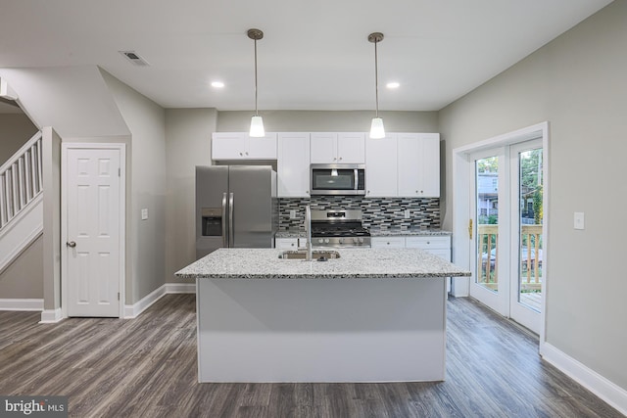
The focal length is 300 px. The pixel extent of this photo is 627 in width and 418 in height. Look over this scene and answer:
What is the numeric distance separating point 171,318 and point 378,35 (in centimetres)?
354

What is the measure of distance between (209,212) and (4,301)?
2.75 meters

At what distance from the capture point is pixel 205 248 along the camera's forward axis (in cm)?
376

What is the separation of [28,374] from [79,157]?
7.34 ft

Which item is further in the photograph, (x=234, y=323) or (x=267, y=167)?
(x=267, y=167)

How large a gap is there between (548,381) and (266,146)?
3746 millimetres

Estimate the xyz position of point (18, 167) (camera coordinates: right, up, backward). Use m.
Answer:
(-3.80, 0.53, -3.91)

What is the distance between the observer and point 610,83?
2.03m

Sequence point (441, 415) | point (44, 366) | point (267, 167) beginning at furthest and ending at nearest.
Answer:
point (267, 167) → point (44, 366) → point (441, 415)

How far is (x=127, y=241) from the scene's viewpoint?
3.53 meters

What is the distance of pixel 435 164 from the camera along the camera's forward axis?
4305 mm

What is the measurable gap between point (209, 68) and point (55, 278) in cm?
292

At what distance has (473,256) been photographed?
4.00m

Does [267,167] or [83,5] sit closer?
[83,5]

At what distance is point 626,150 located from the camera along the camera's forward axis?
194 centimetres

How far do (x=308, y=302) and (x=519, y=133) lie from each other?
2.51 meters

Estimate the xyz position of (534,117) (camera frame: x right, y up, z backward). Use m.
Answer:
(1.96, 0.81, -2.70)

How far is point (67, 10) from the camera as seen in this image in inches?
82.1

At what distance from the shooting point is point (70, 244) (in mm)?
3473

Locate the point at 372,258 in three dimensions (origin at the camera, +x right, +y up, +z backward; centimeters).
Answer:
(46, -38, -234)

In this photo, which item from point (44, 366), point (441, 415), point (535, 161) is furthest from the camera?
point (535, 161)

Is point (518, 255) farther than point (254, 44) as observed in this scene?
Yes

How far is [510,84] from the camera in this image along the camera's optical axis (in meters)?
2.99
